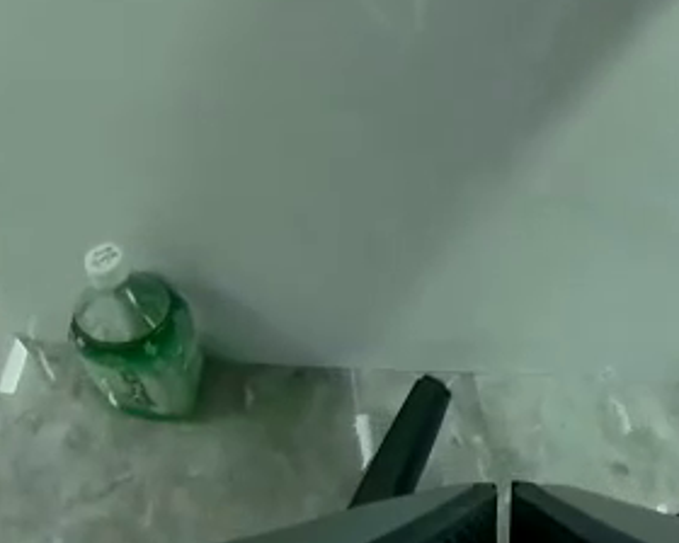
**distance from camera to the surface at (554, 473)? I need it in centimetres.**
38.9 cm.

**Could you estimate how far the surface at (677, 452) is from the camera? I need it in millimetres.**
410 mm.

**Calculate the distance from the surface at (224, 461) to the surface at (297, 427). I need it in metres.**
0.085 m.

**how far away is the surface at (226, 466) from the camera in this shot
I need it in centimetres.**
37.5 cm.

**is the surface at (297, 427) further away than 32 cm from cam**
Yes.

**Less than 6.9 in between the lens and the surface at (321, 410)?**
No.

